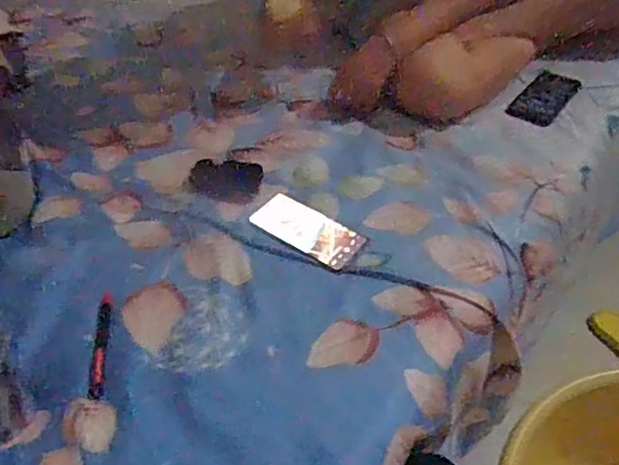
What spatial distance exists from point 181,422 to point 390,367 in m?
0.237

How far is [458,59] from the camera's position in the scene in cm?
100.1

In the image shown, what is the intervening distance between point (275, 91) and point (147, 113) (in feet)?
0.769

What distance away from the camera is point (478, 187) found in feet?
2.791

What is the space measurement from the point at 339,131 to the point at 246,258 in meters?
0.325

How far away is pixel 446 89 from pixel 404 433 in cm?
62.3

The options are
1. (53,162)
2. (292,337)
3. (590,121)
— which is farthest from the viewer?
(590,121)

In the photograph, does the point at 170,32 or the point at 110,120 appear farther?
the point at 170,32

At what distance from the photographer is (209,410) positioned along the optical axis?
614 mm

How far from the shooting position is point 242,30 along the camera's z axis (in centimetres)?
110.7

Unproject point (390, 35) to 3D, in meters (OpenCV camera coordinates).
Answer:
(0.141, -0.342, 1.002)

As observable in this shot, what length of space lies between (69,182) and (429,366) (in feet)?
1.997

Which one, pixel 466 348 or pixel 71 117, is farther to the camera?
pixel 71 117

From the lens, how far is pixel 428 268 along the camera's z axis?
758 millimetres

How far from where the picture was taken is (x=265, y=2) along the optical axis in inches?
42.42

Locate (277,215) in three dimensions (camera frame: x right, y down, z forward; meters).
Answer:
(-0.046, -0.024, 0.827)

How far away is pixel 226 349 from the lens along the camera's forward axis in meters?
0.667

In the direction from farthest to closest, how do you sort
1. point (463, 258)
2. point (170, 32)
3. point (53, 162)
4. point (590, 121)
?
point (170, 32) → point (590, 121) → point (53, 162) → point (463, 258)

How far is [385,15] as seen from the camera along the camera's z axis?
100.4 centimetres

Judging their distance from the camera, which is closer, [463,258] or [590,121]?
[463,258]

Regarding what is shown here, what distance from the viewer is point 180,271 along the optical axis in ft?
2.496

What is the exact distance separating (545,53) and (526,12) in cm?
9.0

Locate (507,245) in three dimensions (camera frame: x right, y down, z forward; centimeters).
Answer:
(27.0, 1.8, 78.3)
